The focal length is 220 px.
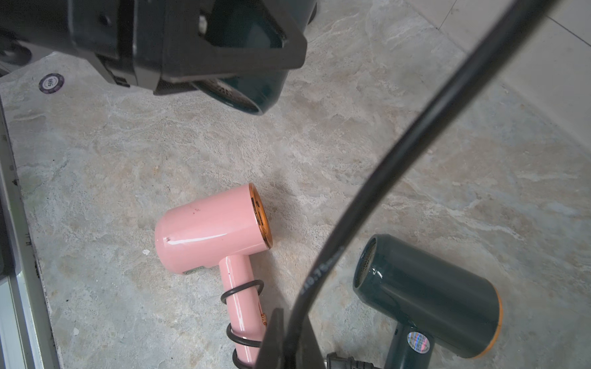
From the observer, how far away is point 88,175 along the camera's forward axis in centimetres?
32.8

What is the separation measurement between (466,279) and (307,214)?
0.177 metres

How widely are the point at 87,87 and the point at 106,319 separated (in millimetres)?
366

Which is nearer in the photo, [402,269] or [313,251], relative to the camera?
[402,269]

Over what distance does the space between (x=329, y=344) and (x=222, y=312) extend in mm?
130

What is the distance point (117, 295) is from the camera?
27.2 centimetres

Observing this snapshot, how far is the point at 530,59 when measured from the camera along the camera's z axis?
35.7 cm

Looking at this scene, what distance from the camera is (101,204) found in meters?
0.312

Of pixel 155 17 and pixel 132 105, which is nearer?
pixel 155 17

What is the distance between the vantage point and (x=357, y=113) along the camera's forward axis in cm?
36.2

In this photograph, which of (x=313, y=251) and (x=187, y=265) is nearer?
(x=187, y=265)

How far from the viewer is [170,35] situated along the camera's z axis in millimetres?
77

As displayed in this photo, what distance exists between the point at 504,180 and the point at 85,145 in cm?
62.9

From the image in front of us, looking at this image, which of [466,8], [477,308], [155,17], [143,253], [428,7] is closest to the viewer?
[155,17]

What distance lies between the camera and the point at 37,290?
0.274 metres

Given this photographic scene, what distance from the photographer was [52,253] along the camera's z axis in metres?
0.289

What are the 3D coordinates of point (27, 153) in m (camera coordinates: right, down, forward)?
(-0.431, -0.048, 0.343)

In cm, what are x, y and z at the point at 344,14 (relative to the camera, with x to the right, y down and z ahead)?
(9.2, -30.3, 44.2)

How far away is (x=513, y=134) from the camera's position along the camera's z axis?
1.140 feet

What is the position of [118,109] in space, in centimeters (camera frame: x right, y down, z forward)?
(-30.0, -11.7, 36.9)

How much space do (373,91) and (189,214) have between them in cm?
32.8

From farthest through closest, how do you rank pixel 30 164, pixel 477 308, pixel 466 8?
1. pixel 466 8
2. pixel 30 164
3. pixel 477 308

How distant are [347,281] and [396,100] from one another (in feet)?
0.899
